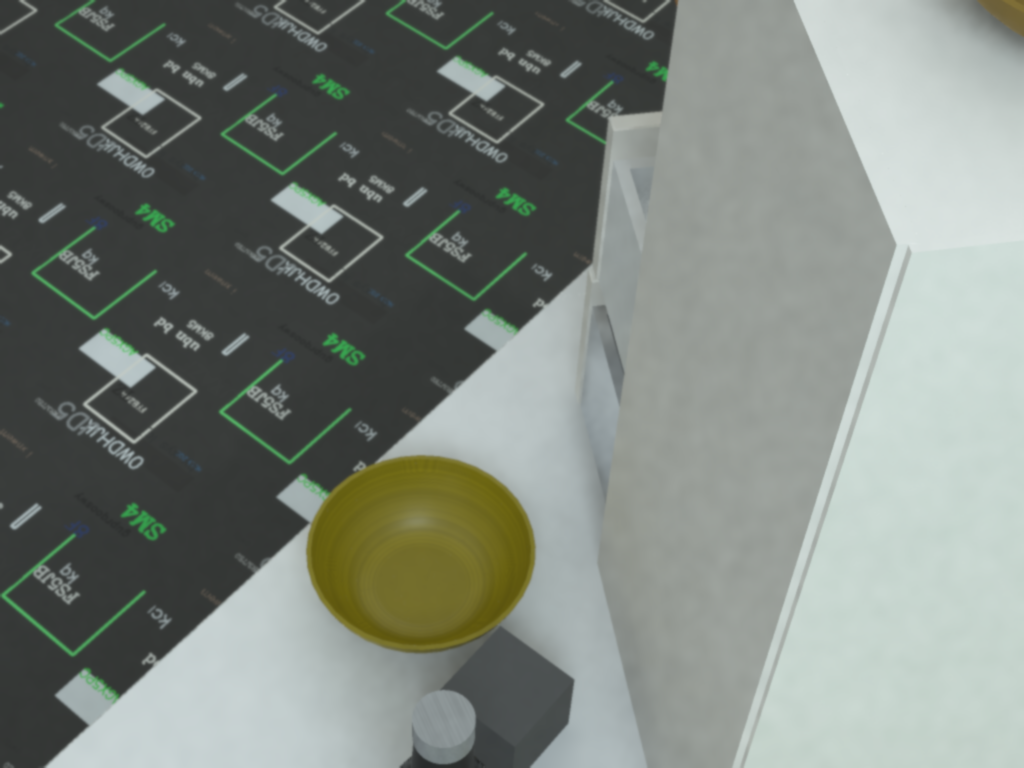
Question: Guess how far the bowl @ <420, 553> is from the lens. [inches]
Answer: 44.9 in

Question: Which one is farther, camera-wise: the block @ <513, 700> or the point at <400, 387>?
Answer: The point at <400, 387>

Question: Depth to the point at <453, 106>, please. [inches]
Answer: 89.9 in

